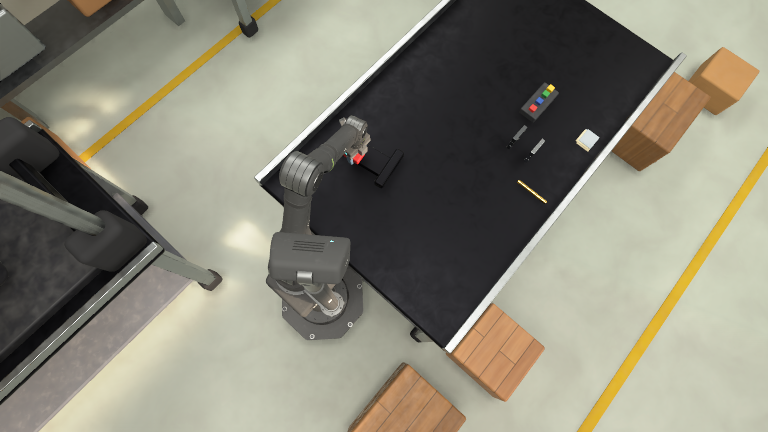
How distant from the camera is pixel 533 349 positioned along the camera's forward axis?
7.227ft

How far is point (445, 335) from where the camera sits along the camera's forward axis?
159.7 cm

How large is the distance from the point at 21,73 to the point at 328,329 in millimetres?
2094

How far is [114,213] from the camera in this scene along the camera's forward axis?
168.5 cm

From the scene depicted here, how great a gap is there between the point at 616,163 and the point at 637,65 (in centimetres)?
93.0

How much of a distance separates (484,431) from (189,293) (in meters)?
1.78

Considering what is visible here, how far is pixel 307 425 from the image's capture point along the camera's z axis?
7.432 ft

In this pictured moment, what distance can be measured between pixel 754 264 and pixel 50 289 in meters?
3.59

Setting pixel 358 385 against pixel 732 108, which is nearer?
pixel 358 385

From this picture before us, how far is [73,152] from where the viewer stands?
2.60 m

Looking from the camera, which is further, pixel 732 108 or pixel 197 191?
pixel 732 108

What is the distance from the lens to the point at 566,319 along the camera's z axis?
8.102ft

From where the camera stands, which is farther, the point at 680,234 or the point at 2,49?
the point at 680,234

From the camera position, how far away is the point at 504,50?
1966mm

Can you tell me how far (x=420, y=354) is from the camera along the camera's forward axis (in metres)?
2.39

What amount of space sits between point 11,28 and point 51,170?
36.35 inches

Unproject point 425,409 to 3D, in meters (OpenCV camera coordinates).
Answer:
(0.197, 0.918, 2.049)

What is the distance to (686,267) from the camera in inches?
101.66

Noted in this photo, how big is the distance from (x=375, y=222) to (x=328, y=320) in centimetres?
82.2

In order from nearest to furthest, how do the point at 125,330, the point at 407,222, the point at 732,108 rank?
the point at 407,222 → the point at 125,330 → the point at 732,108

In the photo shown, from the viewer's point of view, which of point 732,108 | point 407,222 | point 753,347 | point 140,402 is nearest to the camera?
point 407,222

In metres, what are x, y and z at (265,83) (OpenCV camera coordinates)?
(-0.779, -0.872, 2.840)

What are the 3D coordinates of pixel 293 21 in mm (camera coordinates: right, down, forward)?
(-626, -1346, 2987)
